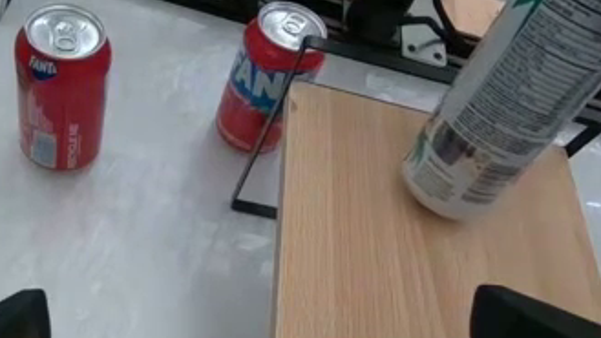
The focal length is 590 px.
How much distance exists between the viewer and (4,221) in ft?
1.366

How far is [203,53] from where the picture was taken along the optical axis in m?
0.595

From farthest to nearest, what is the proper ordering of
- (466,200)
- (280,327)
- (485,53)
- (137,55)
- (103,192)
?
(137,55)
(103,192)
(466,200)
(485,53)
(280,327)

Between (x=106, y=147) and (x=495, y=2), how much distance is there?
55.2cm

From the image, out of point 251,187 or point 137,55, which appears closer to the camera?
point 251,187

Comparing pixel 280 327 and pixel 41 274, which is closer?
pixel 280 327

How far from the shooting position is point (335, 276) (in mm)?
312

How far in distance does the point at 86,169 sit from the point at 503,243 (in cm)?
31.2

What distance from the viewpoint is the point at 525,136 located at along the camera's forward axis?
1.049 ft

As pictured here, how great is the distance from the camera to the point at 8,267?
15.60 inches

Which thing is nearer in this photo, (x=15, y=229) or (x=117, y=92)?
(x=15, y=229)

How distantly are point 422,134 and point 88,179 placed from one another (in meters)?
0.263

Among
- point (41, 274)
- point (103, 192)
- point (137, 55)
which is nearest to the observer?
point (41, 274)

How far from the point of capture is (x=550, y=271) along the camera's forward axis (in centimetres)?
36.7

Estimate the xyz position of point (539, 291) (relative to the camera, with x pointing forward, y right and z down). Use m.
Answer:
(0.355, 0.134, 0.070)

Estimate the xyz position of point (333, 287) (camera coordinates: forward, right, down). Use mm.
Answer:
(307, 16, 61)

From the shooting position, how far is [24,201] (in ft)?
1.415

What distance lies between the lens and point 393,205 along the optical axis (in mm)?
354

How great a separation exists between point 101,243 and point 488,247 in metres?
0.269

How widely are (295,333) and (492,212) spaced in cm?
16.1

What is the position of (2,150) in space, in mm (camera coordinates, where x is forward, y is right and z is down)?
(450, -239, -16)

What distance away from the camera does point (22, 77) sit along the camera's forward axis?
1.251 feet

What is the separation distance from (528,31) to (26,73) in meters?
0.292
